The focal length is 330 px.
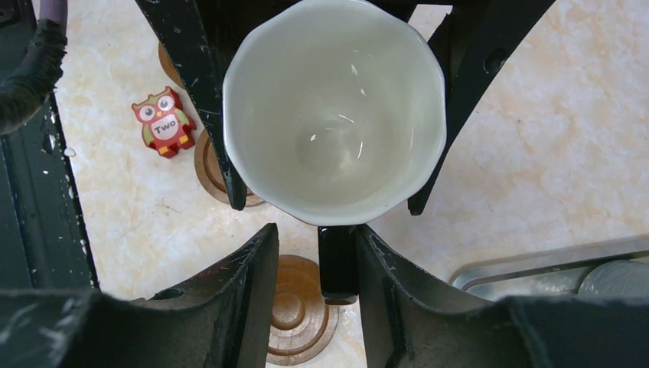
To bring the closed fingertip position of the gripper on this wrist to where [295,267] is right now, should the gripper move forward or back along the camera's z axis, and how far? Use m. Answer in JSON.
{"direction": "forward", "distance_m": 0.196}

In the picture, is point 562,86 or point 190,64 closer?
point 190,64

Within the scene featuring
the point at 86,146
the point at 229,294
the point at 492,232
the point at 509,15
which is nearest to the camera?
the point at 229,294

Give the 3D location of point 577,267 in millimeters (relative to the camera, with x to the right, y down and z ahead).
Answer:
(264, 84, 342)

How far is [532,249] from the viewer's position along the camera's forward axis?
0.348 meters

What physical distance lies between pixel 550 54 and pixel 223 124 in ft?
1.344

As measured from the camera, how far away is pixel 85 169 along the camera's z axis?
0.375 meters

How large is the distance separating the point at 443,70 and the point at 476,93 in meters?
0.015

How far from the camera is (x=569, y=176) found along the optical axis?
35.5cm

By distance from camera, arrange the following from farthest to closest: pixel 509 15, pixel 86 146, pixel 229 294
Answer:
pixel 86 146 > pixel 509 15 > pixel 229 294

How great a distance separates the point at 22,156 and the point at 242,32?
40.2 cm

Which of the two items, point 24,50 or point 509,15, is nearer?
point 509,15

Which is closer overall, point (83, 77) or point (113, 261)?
point (113, 261)

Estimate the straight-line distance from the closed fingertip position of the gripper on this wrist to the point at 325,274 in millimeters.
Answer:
24

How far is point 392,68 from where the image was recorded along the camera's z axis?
125 millimetres

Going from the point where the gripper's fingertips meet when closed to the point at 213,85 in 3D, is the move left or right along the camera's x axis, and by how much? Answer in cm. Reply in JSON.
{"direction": "left", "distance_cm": 3.6}

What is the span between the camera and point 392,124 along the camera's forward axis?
133 mm

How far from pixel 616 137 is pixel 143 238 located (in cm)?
53.2

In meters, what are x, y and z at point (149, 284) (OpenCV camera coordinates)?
(-0.191, 0.106, 0.357)

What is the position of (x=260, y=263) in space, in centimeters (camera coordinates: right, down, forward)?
(-2.0, 2.3, 10.0)

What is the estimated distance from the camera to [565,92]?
366 millimetres

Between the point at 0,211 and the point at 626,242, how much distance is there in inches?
26.61

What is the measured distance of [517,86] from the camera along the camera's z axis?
369 mm

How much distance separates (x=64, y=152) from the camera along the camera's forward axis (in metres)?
0.378

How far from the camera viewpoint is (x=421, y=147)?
0.122m

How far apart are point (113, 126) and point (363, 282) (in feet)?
1.265

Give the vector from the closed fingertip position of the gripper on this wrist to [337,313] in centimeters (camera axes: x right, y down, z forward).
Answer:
(1.8, 11.2, 19.5)
